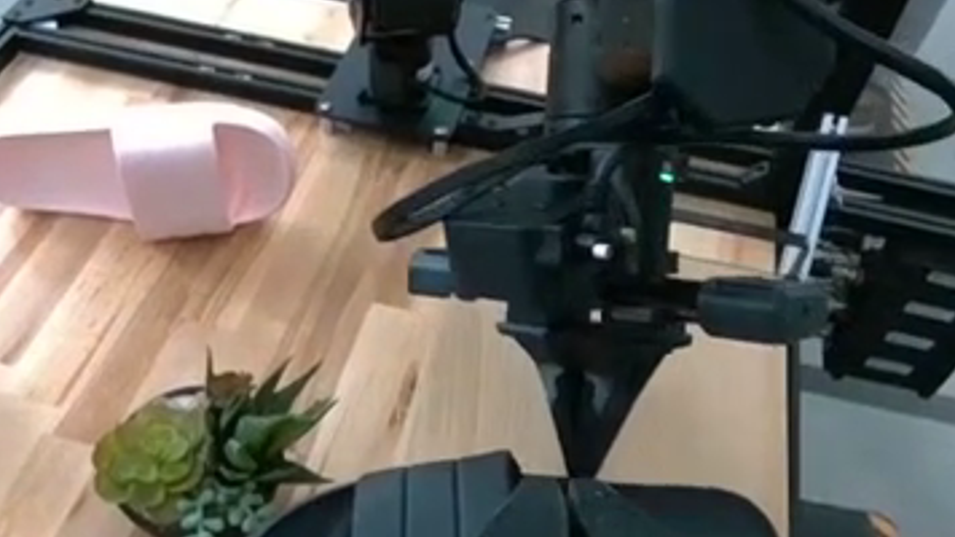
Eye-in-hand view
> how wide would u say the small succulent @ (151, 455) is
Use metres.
Somewhere near 0.061 metres.
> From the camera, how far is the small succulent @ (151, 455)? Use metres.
It's 0.499 metres away.
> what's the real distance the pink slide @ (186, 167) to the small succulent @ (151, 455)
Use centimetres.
Estimated: 24.6 centimetres.
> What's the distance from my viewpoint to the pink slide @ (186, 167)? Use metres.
Roughly 0.641 metres.
